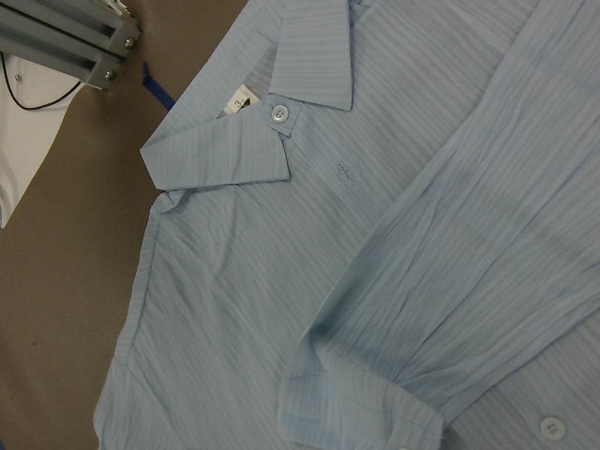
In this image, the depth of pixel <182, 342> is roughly 0.352m.
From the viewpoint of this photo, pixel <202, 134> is 0.342m away.
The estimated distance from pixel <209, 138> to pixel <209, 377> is 0.187m.
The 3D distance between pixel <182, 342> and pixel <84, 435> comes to 0.152m.
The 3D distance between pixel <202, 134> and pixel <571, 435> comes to 0.311m.
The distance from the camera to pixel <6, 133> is 0.626m.
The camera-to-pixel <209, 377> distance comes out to 0.340m.
